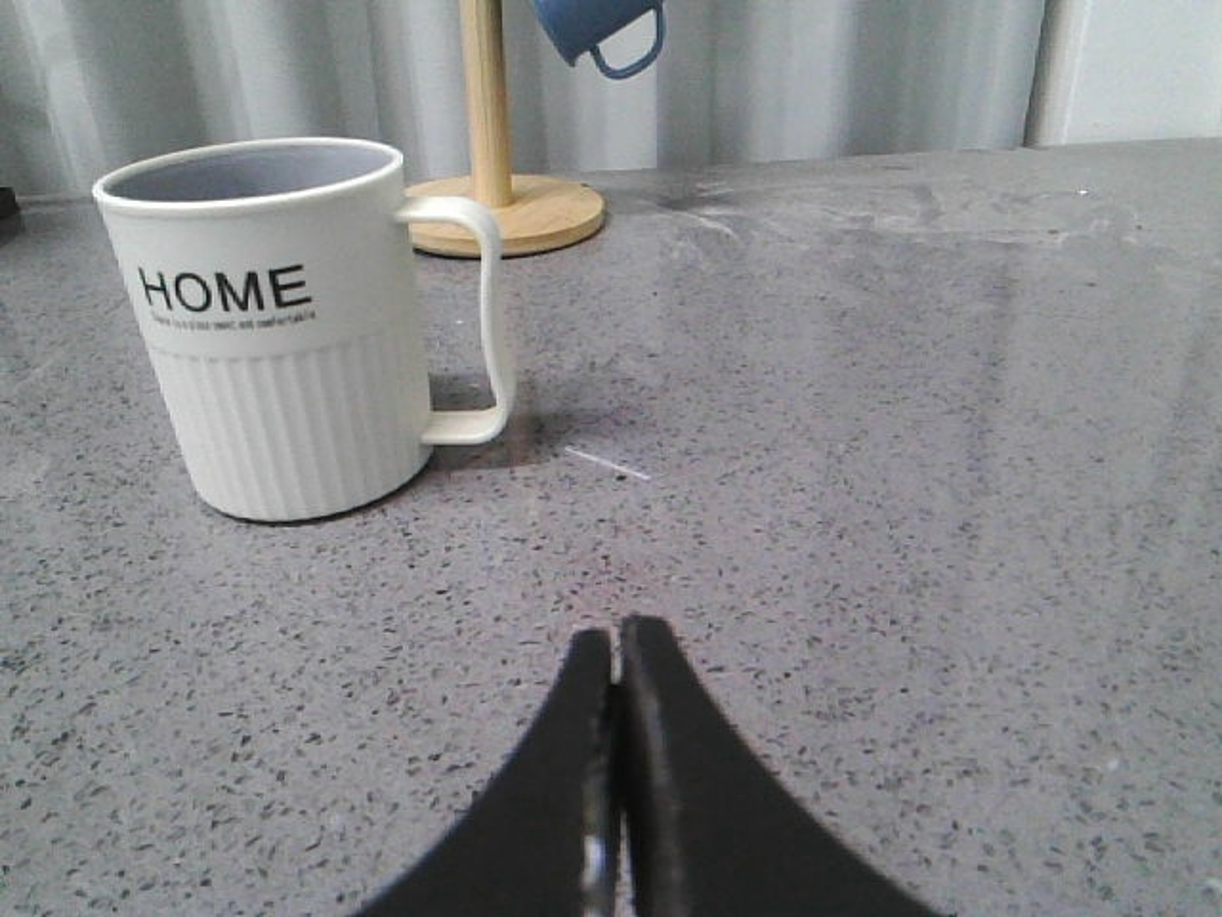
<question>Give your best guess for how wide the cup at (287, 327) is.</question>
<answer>10.0 centimetres or so.</answer>
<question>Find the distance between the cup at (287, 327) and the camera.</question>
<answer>Close to 24.4 centimetres.</answer>
